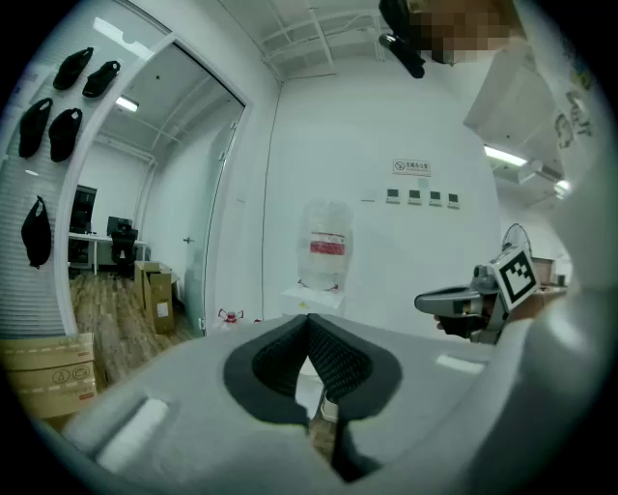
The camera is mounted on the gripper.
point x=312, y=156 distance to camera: 1011 mm
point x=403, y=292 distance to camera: 738 mm
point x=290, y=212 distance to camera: 1037 mm
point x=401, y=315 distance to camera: 727 mm
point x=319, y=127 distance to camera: 1014 mm
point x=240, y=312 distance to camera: 1041 mm
